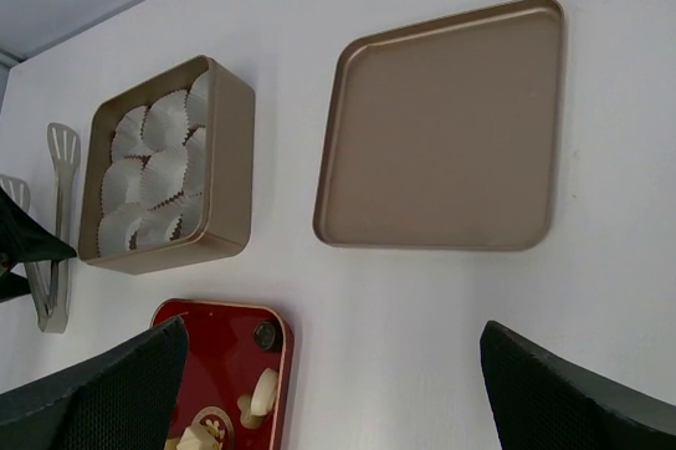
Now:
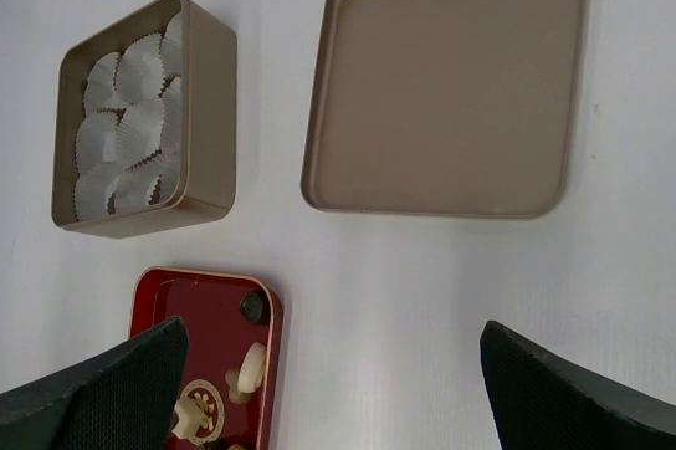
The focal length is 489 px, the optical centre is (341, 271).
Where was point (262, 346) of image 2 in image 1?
[274, 371]
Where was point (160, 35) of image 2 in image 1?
[186, 91]
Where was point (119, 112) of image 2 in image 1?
[145, 158]
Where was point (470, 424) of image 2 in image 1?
[470, 441]
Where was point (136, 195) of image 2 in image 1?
[156, 234]
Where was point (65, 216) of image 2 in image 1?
[88, 252]
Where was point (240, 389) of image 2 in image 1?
[252, 413]
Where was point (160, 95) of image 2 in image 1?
[184, 143]
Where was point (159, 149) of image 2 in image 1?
[181, 191]
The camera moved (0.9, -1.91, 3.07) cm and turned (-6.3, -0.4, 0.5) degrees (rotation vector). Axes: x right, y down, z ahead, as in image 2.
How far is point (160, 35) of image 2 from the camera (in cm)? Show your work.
Match in image 1: (186, 91)
Lens distortion: small
With the camera's turn undone = (186, 91) rotated by (6.3, 0.4, -0.5) degrees = (180, 29)
Shift in x = 180 − 160 = 20 px
Pixels from centre = 180 − 341 = -161 px
Depth = (focal length × move right − pixels from centre × move ahead) / shift = (489 × 0.9 − (-161) × 3.07) / 20 = (440.1 − (-494.27)) / 20 = 934.37 / 20 = 46.7 cm
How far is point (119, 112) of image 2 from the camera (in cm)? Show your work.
Match in image 1: (145, 158)
Lens distortion: small
With the camera's turn undone = (145, 158) rotated by (6.3, 0.4, -0.5) degrees = (141, 102)
Shift in x = 141 − 119 = 22 px
Pixels from centre = 141 − 341 = -200 px
Depth = (focal length × move right − pixels from centre × move ahead) / shift = (489 × 0.9 − (-200) × 3.07) / 22 = (440.1 − (-614)) / 22 = 1054.1 / 22 = 47.9 cm
